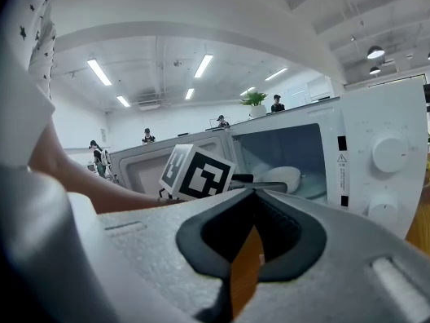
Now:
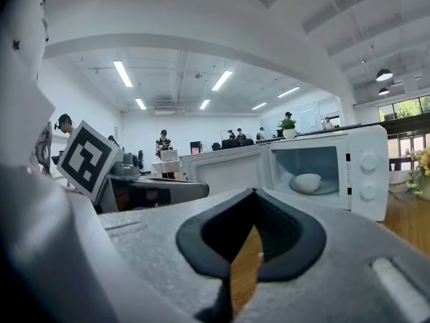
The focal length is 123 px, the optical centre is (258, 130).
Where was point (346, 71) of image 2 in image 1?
[335, 50]
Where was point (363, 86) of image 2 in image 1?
[354, 65]
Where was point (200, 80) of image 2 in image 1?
[181, 68]
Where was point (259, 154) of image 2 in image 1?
[214, 143]
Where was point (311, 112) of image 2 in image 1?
[301, 95]
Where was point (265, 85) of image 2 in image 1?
[251, 68]
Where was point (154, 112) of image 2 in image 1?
[139, 108]
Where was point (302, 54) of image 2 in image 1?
[287, 31]
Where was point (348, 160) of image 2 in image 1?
[342, 147]
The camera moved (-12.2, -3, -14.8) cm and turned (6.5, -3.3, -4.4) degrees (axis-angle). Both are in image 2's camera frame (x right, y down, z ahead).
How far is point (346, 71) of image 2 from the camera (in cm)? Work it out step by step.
Match in image 1: (335, 50)
Lens distortion: too large to triangulate
Estimated depth ≈ 377.0 cm
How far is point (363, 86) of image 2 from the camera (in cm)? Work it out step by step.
Match in image 1: (354, 65)
Lens distortion: too large to triangulate
Estimated depth ≈ 426.3 cm
